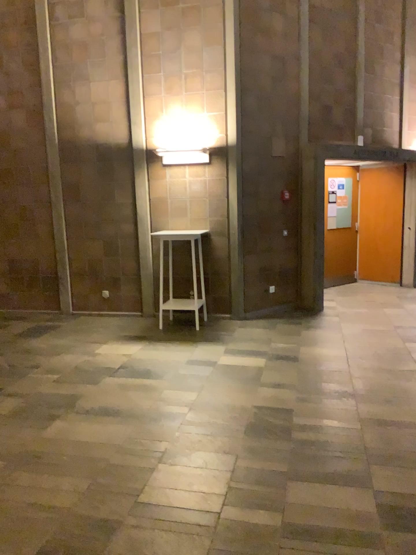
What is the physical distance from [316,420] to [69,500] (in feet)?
5.58

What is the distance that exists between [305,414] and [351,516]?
109 cm

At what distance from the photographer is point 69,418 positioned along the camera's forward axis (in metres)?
3.32

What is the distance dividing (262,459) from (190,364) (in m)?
1.71

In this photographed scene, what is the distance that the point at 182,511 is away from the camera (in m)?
2.29

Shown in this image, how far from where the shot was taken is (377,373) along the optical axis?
13.3 ft

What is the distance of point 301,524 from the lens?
218 centimetres

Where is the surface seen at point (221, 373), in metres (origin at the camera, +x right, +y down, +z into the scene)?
(0.13, 0.91, 4.15)

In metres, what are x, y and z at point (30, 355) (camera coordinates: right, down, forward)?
(-1.84, 0.87, 4.78)

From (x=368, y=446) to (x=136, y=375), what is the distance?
6.80 ft

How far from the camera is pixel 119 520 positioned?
2225 millimetres

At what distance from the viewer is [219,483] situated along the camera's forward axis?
8.29 feet

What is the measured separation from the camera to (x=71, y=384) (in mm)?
3967

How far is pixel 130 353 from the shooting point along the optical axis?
473 centimetres

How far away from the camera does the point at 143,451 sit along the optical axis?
286cm

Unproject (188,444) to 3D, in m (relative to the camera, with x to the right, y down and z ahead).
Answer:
(-0.12, 1.10, 2.93)
